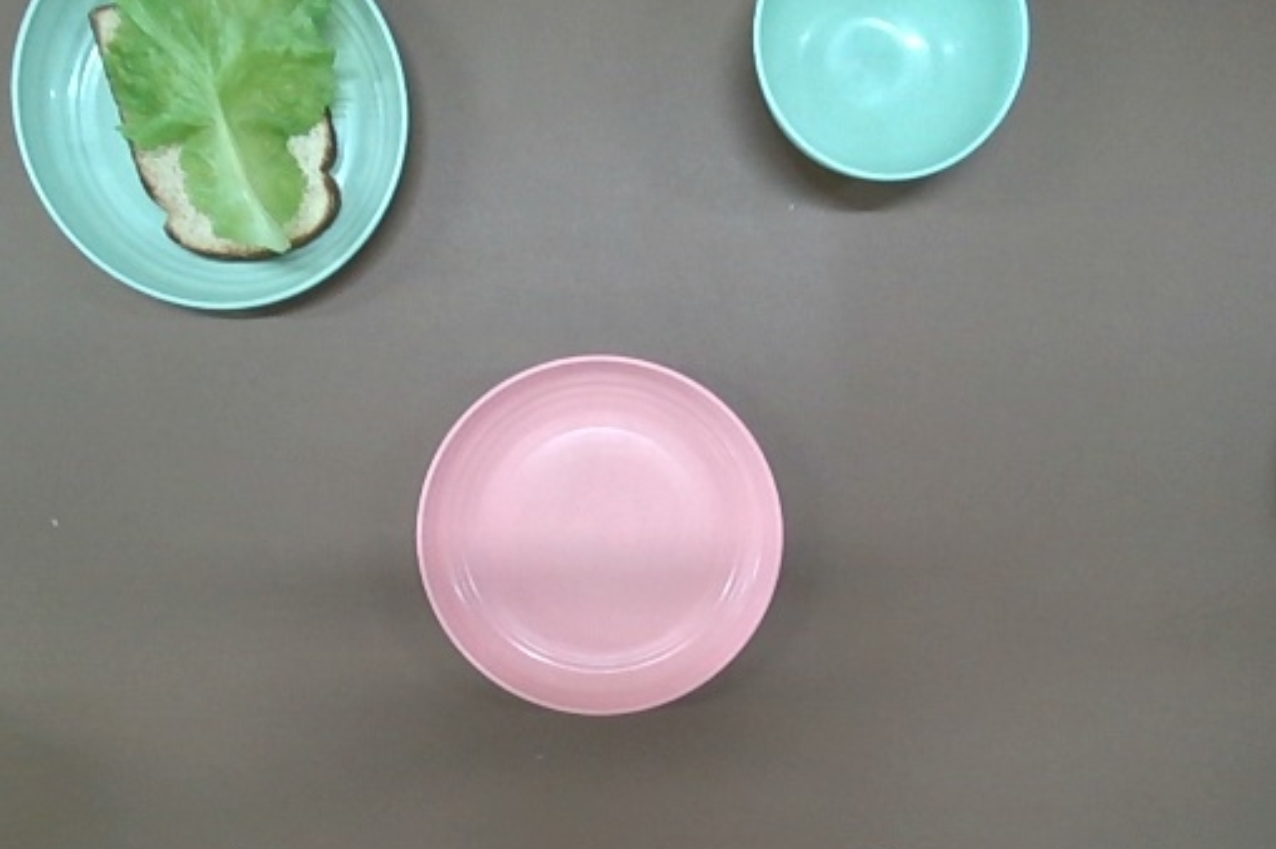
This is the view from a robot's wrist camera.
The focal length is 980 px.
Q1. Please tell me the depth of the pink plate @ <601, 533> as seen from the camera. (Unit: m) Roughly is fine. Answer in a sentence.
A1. From the lens, the pink plate @ <601, 533> is about 0.55 m away.

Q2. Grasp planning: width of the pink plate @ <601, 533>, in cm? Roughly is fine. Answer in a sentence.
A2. The pink plate @ <601, 533> is roughly 20 cm across.

